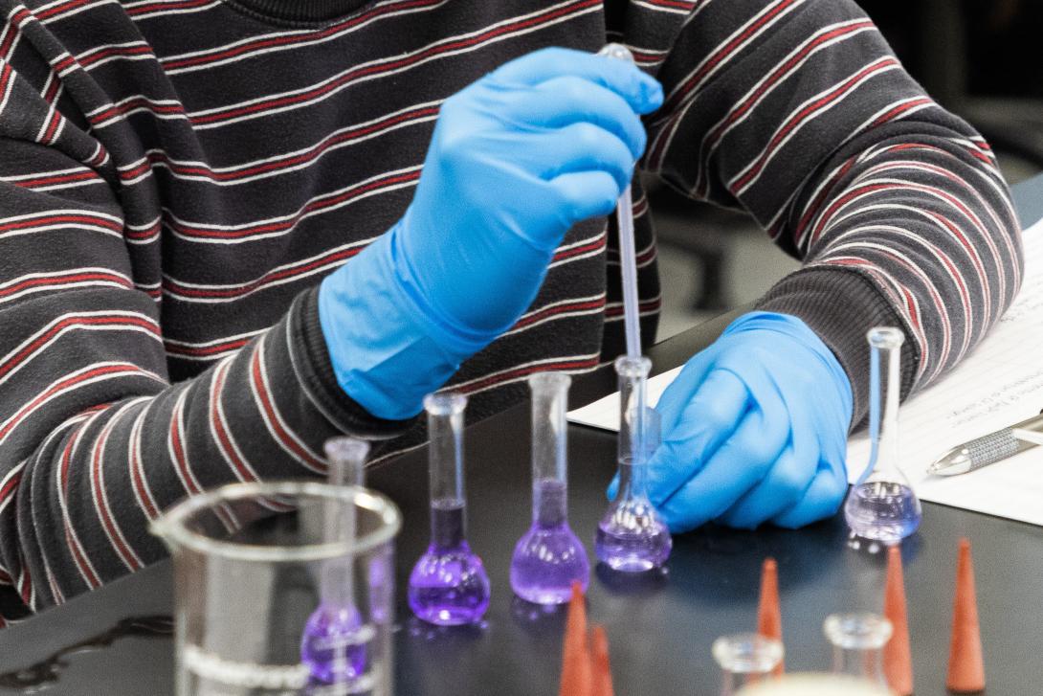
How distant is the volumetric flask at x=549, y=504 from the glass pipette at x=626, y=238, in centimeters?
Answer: 14.1 centimeters
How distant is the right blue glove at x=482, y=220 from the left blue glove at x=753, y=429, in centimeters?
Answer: 15.2 centimeters
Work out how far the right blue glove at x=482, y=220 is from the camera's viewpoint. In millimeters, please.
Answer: 856 millimeters
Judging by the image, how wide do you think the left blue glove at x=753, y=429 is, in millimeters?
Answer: 104 millimeters
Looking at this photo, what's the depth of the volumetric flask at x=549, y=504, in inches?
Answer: 32.2 inches
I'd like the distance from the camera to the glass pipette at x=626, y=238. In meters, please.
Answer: 0.902 meters
